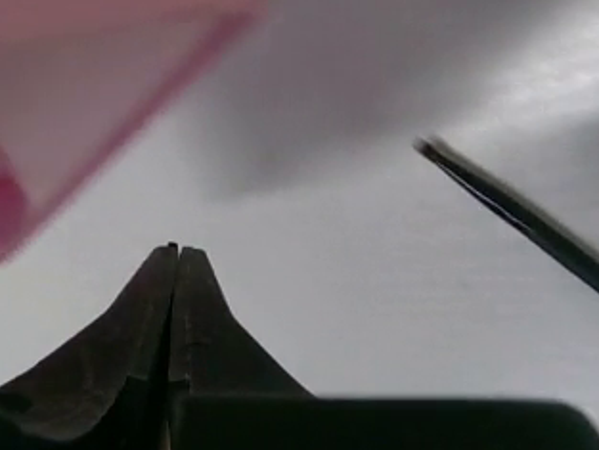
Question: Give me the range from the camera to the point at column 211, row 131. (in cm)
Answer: 27.9cm, roughly.

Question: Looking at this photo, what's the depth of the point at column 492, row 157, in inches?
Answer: 8.3in from the camera.

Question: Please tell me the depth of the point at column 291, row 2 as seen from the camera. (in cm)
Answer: It's 24.0cm away.

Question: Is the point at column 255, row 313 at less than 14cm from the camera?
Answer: No.

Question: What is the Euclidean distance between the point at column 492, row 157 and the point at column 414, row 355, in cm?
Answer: ~7.1cm

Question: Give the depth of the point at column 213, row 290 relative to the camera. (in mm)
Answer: Estimated at 118mm.

